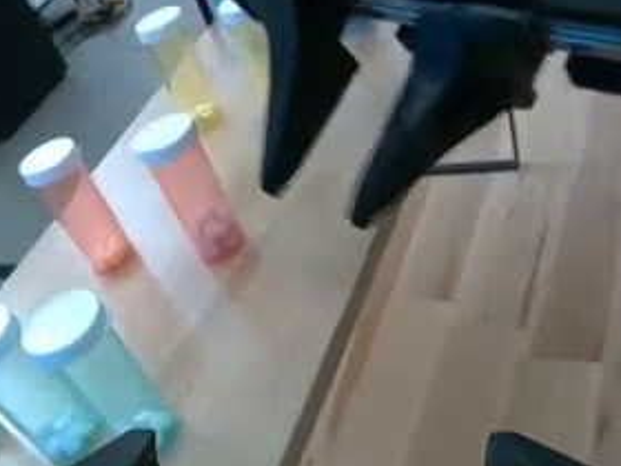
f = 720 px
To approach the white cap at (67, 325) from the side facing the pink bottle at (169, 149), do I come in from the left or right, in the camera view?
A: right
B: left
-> A: right
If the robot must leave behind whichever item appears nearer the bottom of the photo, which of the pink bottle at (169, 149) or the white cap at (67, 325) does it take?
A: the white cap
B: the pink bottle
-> B: the pink bottle
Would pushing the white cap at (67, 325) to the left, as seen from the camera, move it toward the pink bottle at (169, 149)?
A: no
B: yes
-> A: no
